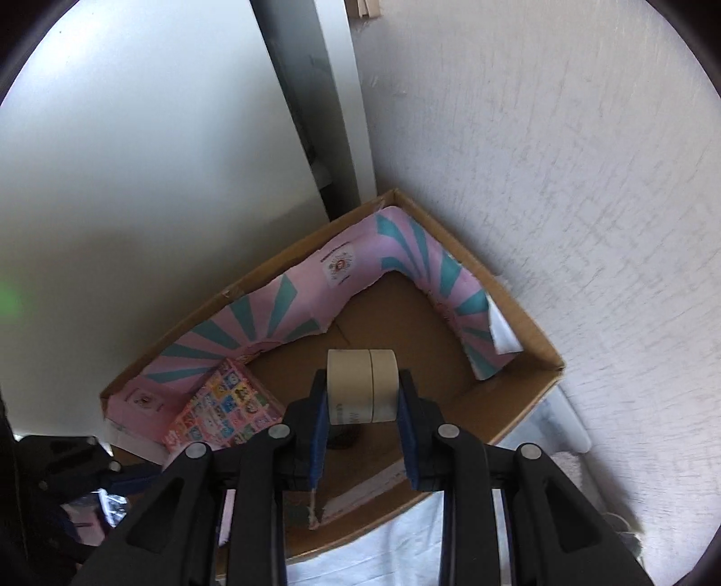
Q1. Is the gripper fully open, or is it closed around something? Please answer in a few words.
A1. Closed around an object

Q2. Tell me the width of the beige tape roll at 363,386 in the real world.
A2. The beige tape roll at 363,386: about 2.9 centimeters.

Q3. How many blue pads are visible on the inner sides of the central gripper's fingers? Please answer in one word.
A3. Two

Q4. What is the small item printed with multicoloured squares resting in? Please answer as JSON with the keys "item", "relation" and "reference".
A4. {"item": "small item printed with multicoloured squares", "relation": "in", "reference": "open brown cardboard box"}

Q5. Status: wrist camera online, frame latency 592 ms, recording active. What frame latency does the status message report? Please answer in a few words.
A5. 592 ms

